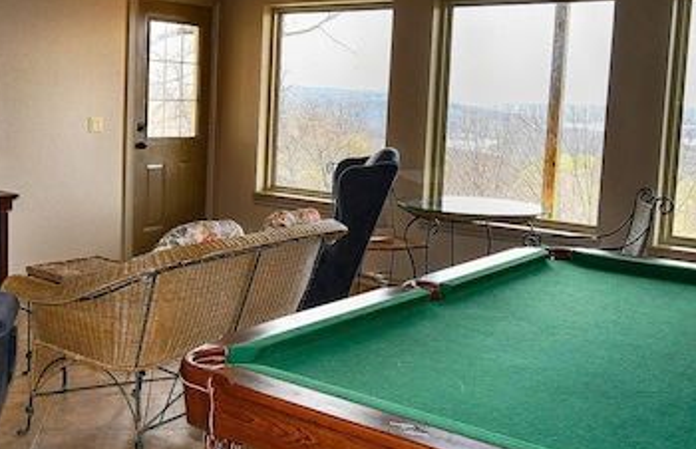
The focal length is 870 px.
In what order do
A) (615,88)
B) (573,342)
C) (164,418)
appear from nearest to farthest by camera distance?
(573,342)
(164,418)
(615,88)

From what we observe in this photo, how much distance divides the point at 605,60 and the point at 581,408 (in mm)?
4524

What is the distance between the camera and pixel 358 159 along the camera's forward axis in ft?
19.3

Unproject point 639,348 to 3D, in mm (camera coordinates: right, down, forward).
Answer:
(704, 301, 2135)

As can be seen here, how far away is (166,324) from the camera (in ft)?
10.6

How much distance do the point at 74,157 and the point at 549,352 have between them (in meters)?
5.14

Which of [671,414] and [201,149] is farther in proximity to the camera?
[201,149]

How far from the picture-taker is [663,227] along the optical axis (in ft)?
18.3

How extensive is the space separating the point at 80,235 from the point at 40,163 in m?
0.68

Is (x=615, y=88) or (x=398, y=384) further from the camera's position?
(x=615, y=88)

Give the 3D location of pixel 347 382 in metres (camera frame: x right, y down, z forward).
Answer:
(0.00, 0.32, 1.77)

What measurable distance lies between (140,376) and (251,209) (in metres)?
4.14

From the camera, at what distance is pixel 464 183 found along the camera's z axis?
6.45 meters

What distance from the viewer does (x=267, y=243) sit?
334cm

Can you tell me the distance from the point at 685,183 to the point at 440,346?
3998 millimetres

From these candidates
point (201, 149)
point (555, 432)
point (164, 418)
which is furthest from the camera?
point (201, 149)

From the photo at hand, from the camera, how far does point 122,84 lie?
6.74 m

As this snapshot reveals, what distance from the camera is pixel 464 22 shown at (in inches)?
251

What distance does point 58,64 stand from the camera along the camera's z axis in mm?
6235

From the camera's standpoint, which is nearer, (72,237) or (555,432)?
(555,432)

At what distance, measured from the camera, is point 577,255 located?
3.24 meters

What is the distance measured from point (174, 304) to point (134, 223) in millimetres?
3956

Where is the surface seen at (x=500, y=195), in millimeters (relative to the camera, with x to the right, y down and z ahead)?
(1090, -208, 6277)
